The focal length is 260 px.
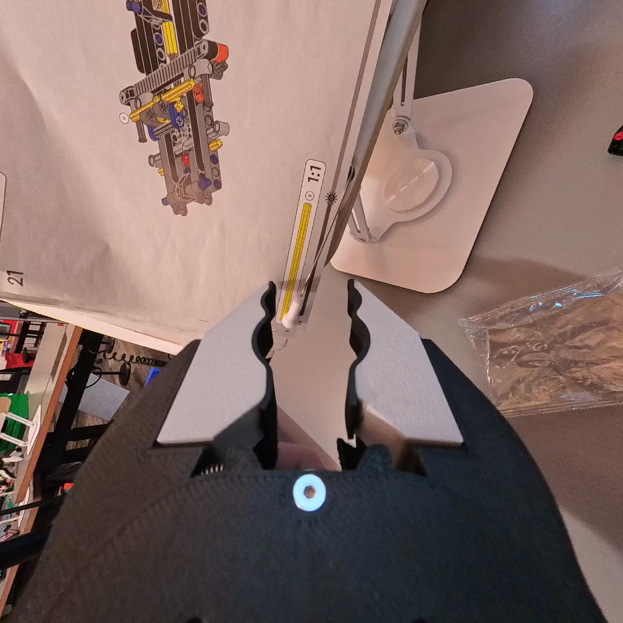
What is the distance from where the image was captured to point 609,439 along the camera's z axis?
0.595 ft

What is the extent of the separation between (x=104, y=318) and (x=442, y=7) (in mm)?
514

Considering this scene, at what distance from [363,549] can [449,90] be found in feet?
1.385

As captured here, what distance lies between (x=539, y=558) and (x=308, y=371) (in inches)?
12.25

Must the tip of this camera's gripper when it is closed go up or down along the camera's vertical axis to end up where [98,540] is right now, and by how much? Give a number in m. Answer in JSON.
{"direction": "down", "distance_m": 0.056}

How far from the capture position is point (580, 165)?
0.718 ft

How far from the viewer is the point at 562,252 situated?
8.48 inches

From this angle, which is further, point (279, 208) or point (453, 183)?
point (453, 183)

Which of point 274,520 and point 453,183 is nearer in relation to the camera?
point 274,520

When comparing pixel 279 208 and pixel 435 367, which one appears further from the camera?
pixel 279 208

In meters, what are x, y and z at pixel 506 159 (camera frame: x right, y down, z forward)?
(0.187, -0.146, 0.250)

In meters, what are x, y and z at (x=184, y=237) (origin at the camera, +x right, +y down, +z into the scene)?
(-0.068, -0.040, 0.140)

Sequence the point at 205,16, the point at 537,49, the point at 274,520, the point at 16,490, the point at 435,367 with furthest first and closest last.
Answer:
the point at 16,490, the point at 537,49, the point at 205,16, the point at 435,367, the point at 274,520

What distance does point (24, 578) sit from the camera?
1582 millimetres

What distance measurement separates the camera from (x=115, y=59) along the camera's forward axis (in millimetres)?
114

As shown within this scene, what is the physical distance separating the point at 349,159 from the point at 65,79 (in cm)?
13.2

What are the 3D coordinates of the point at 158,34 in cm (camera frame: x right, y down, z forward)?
(-6.5, -11.8, 11.1)

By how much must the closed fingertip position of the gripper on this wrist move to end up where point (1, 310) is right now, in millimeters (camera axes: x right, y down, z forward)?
(-1178, 11, 842)

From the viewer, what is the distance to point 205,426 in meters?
0.065

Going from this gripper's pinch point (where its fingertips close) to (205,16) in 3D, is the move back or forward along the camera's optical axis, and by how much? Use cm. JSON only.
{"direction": "back", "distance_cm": 4.3}

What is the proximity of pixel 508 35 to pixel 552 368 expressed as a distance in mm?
341

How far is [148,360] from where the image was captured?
1.821m

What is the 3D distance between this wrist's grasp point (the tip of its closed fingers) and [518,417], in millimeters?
206

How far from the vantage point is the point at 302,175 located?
129mm

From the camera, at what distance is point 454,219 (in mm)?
270

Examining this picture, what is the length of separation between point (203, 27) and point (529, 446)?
327 mm

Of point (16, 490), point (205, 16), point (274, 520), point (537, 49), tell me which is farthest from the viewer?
point (16, 490)
